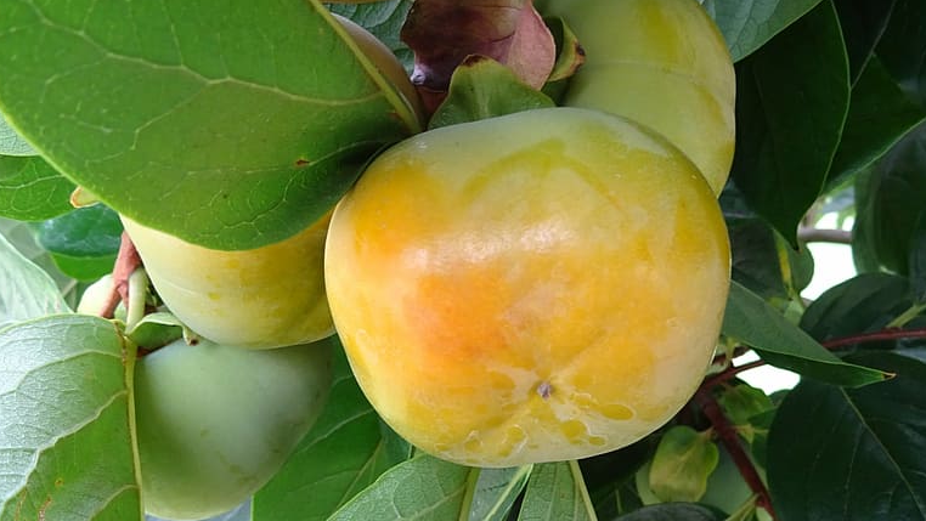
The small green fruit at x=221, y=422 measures 6 cm across.
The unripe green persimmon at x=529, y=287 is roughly 7 cm across.
